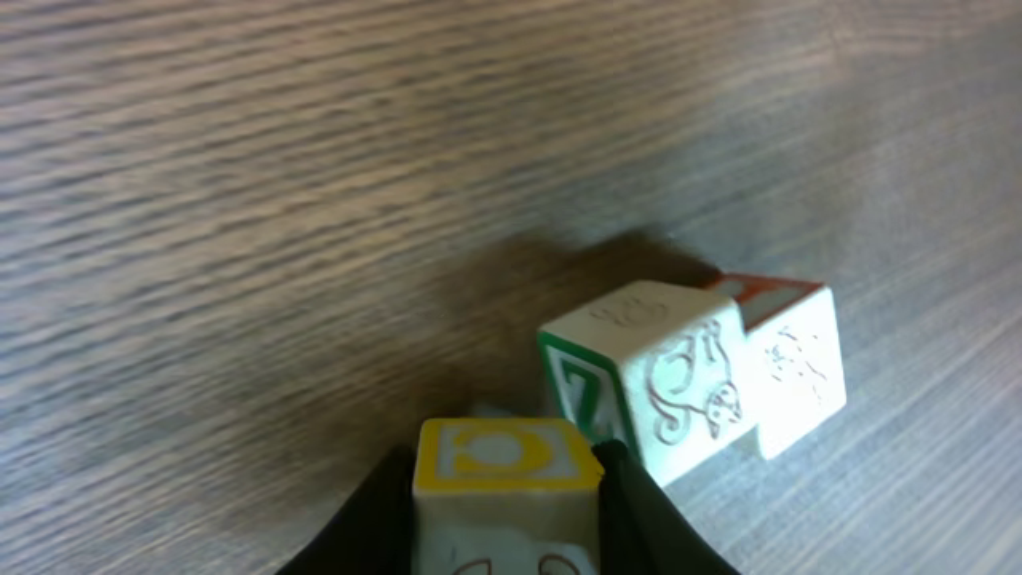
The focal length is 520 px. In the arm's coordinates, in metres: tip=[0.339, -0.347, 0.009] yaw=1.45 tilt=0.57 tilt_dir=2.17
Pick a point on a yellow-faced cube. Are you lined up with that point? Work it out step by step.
Yellow-faced cube: at (505, 487)
Spot straight below the gripper: (508, 472)
Error right in the picture: about -0.008 m
Error up in the picture: about 0.006 m, after correcting for the viewing angle (in raw pixels, the point is below the landing spot)
Picture right, in the arm's axes = (cos(yaw), sin(yaw)) = (cos(1.45), sin(1.45)) = (0.121, 0.993)
Picture up, in the arm's axes = (-sin(yaw), cos(yaw)) = (-0.993, 0.121)
Move = error right * picture right + error up * picture up = -0.008 * (0.121, 0.993) + 0.006 * (-0.993, 0.121) = (-0.007, -0.007) m
New position = tip + move = (0.339, -0.347) + (-0.007, -0.007) = (0.332, -0.354) m
Length of the move = sqrt((-0.007)^2 + (-0.007)^2) = 0.010 m
Lined up (within 0.02 m)? 0.010 < 0.02, so yes
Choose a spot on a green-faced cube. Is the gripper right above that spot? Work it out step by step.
Green-faced cube: at (644, 352)
Spot straight below the gripper: (508, 472)
Error right in the picture: about 0.022 m
Error up in the picture: about 0.023 m
Picture right, in the arm's axes = (cos(yaw), sin(yaw)) = (cos(1.45), sin(1.45)) = (0.121, 0.993)
Picture up, in the arm's axes = (-sin(yaw), cos(yaw)) = (-0.993, 0.121)
Move = error right * picture right + error up * picture up = 0.022 * (0.121, 0.993) + 0.023 * (-0.993, 0.121) = (-0.020, 0.025) m
New position = tip + move = (0.339, -0.347) + (-0.020, 0.025) = (0.319, -0.322) m
Length of the move = sqrt((-0.020)^2 + 0.025^2) = 0.032 m
Lined up (within 0.02 m)? 0.032 >= 0.02, so no
